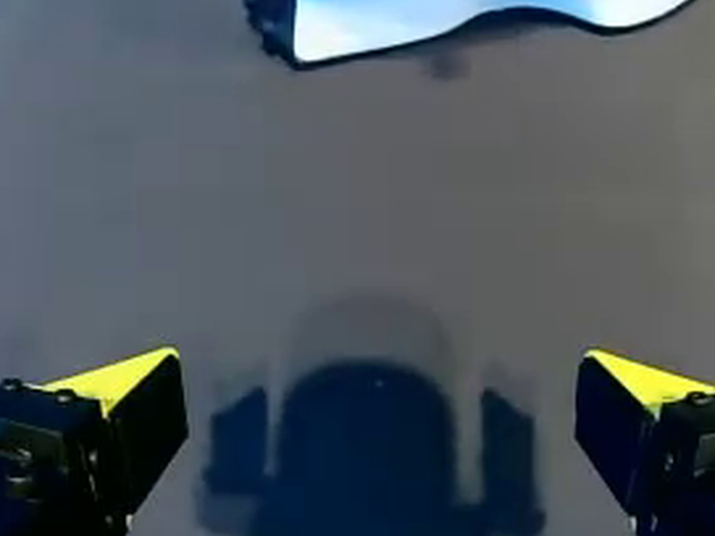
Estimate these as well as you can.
the dark matte counter at column 166, row 174 depth:
0.23 meters
point column 206, row 193 observed depth:
0.23 meters
measured depth of point column 390, row 476:
0.21 meters
distance from camera to point column 366, row 164:
0.23 meters
the dark matte counter at column 166, row 174 to point column 314, row 361 dist:
0.10 meters
distance camera to point column 3, row 282:
0.23 meters
direct distance point column 3, row 282–point column 366, row 164:
0.18 meters
